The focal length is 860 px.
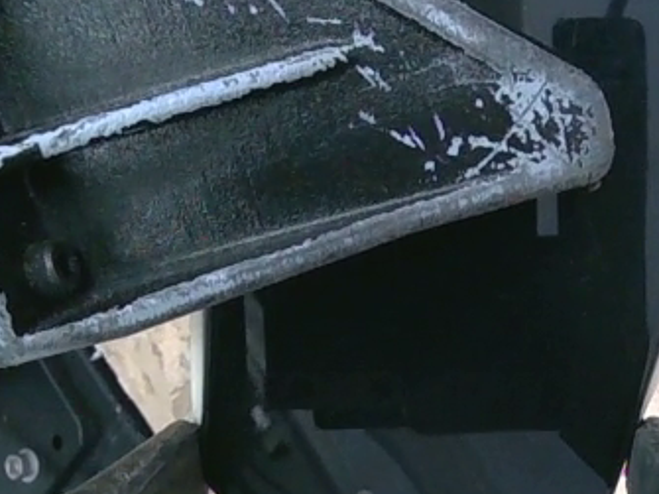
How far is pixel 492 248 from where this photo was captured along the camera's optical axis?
0.121m

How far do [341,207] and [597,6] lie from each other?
0.042 m

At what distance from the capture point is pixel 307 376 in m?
0.132

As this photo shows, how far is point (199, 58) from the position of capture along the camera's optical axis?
0.109m

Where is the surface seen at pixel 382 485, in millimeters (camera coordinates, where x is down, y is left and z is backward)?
(38, -9, -134)

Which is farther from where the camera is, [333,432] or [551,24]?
[333,432]

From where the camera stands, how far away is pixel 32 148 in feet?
0.343

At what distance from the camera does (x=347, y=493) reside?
0.445ft

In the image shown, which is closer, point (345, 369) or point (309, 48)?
point (309, 48)

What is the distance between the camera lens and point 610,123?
113mm

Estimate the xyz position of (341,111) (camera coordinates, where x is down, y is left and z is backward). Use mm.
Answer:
(-17, -2, -110)

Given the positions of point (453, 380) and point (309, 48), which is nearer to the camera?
point (309, 48)

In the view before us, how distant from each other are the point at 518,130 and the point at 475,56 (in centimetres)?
1.1

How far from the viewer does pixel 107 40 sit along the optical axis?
0.110 metres

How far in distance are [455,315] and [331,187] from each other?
28 millimetres

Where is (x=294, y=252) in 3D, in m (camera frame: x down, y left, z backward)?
(0.001, 0.004, -0.110)

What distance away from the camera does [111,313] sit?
10.8cm

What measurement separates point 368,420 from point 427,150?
4.5cm

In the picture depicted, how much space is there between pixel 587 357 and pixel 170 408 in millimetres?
218

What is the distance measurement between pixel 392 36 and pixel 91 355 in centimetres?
25.9

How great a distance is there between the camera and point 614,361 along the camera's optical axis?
0.122 meters
